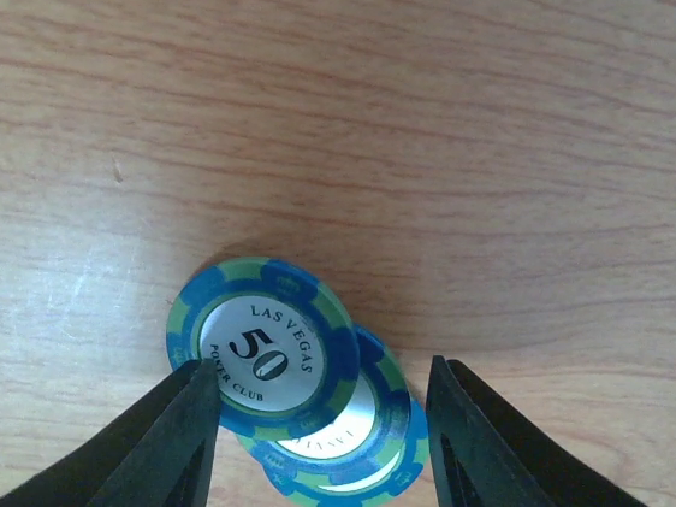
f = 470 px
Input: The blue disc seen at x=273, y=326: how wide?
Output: about 3.8 cm
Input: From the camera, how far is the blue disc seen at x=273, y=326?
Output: about 8.9 cm
